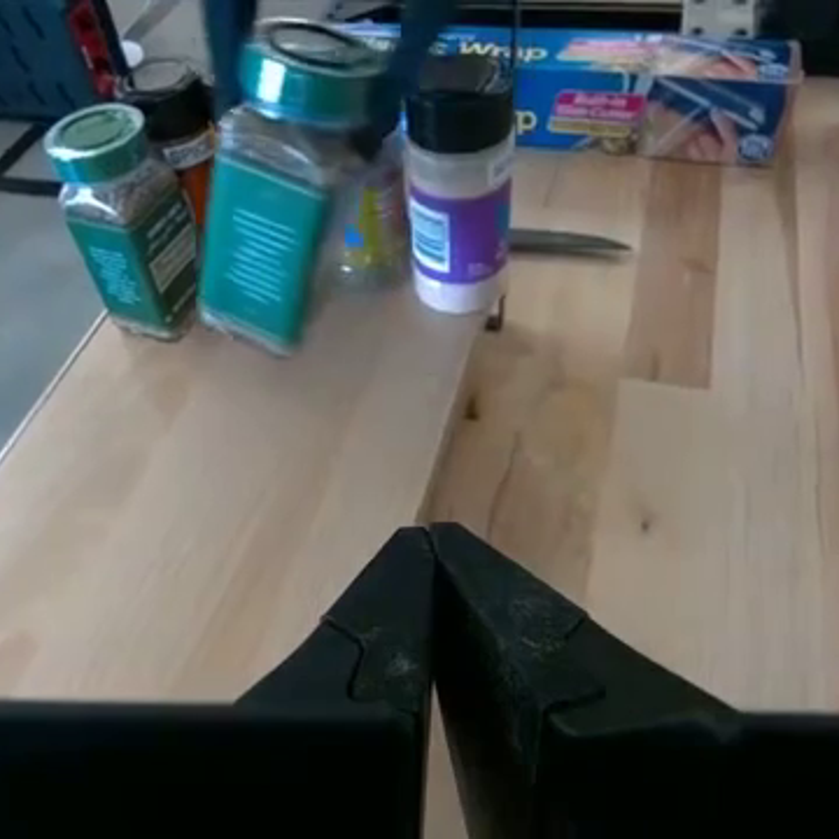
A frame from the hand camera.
(1) Looking at the front of a transparency of this image, is the purple label near (460,196) on the left or right of the green jar near (124,222)?
Solution: right
(2) To avoid crossing, the arm entering from the image's left edge should take which object, the purple label near (460,196) or the green jar near (124,222)?
Solution: the green jar
